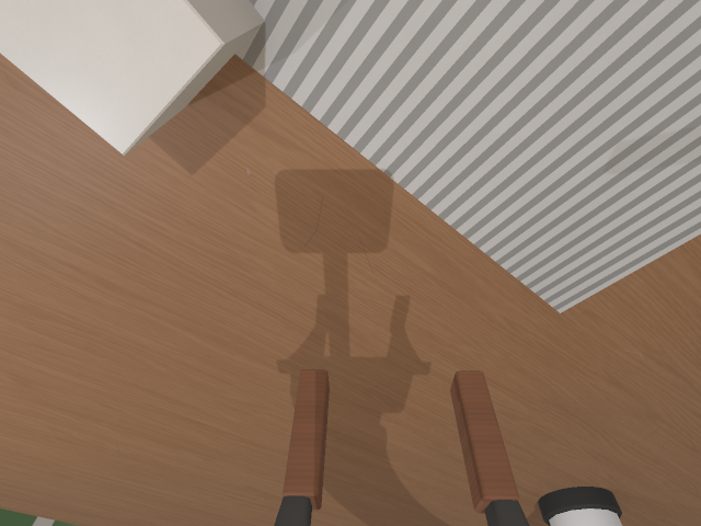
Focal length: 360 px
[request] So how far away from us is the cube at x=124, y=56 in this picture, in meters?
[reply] 0.109 metres.
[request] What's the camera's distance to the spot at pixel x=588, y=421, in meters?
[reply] 0.345 metres.
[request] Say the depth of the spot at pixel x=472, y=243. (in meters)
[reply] 0.220 metres.
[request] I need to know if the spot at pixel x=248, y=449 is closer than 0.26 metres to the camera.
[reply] No.
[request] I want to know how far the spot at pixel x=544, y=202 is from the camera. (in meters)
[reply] 0.198 metres.
